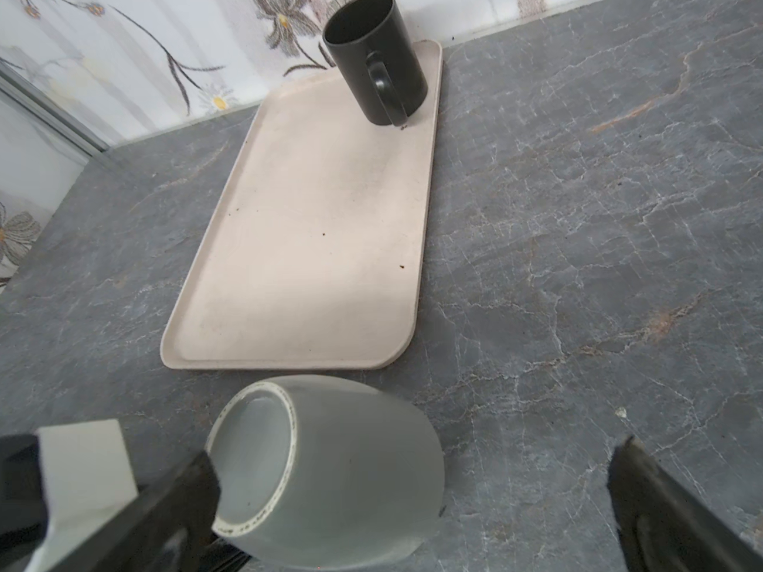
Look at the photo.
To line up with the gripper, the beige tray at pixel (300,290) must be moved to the right in this image.
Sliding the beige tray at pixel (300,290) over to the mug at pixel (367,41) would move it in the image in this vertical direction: up.
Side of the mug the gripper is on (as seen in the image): right
